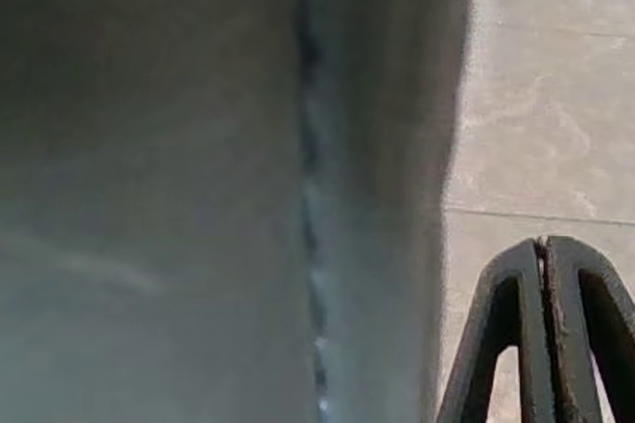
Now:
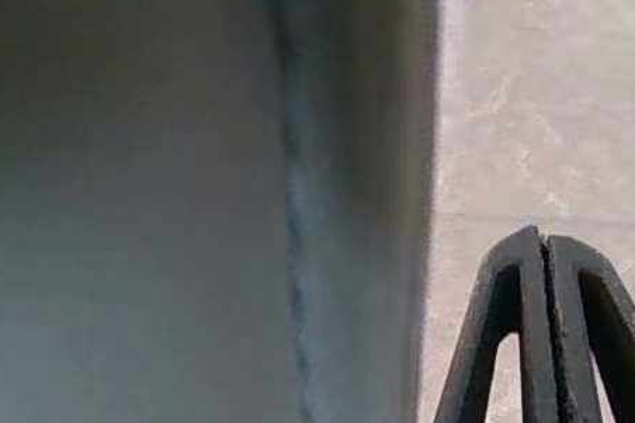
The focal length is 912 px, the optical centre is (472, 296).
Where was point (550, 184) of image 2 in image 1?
[578, 184]
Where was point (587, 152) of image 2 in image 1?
[616, 153]
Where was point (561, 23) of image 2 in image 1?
[592, 25]
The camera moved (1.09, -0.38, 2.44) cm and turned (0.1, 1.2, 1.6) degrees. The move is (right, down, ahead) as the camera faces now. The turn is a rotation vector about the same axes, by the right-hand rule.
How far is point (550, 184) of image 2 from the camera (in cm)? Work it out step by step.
Match in image 1: (578, 184)
Lens distortion: small
Without the rotation = (578, 184) rotated by (-0.1, -1.2, -1.6) degrees = (556, 183)
Disparity in x = 556 − 550 = 6 px, too small to triangulate
Estimated depth ≈ 137.9 cm
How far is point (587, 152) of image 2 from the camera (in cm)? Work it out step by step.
Match in image 1: (616, 153)
Lens distortion: small
Without the rotation = (616, 153) rotated by (-0.1, -1.2, -1.6) degrees = (592, 151)
Disparity in x = 592 − 587 = 5 px, too small to triangulate
Estimated depth ≈ 145.9 cm
